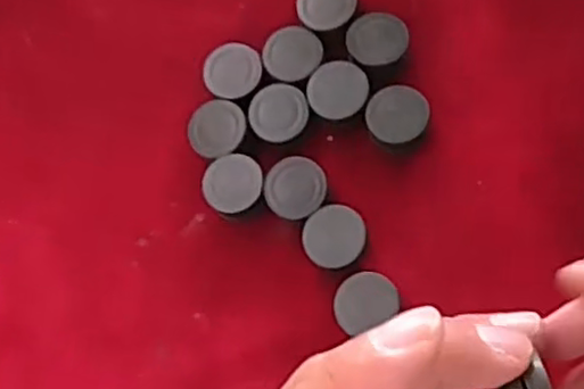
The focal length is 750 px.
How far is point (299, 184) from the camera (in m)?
0.391
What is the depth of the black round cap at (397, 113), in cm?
40.0
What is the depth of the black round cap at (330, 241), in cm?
38.6
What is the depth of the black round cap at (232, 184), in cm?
40.1
